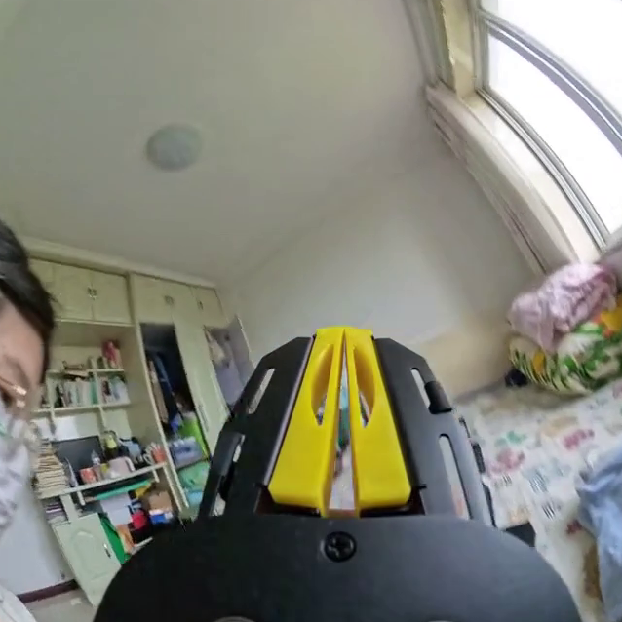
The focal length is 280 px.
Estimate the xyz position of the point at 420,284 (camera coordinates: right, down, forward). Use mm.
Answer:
(1450, -376, 3484)

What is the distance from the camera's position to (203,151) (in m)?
2.94

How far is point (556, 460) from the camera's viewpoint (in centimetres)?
71.8

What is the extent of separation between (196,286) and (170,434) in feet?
9.17

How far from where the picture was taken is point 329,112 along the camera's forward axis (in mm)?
2919

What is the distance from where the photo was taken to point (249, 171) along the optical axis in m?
3.42

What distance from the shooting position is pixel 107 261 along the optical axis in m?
3.66

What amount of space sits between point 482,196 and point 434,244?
1021 millimetres

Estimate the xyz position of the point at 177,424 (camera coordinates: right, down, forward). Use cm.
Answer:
(-189.3, 152.8, 342.5)

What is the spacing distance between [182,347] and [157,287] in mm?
1180

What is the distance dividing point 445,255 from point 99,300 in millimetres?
4934

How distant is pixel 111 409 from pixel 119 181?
9.975 ft

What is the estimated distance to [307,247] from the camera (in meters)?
4.51

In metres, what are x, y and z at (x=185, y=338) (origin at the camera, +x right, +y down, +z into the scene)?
(-2.034, 0.414, 4.234)

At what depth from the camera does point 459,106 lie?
7.431 feet

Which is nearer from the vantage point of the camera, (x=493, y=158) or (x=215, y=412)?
(x=493, y=158)

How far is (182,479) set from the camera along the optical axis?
2994 millimetres

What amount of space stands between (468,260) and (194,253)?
4199 millimetres

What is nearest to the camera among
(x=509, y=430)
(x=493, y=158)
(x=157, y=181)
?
(x=509, y=430)

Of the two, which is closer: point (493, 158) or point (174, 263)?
point (493, 158)

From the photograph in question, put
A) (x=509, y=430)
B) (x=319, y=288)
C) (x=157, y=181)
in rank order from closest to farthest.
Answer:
(x=509, y=430) < (x=157, y=181) < (x=319, y=288)

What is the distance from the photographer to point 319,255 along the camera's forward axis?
436.7 centimetres

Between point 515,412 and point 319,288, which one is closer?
point 515,412
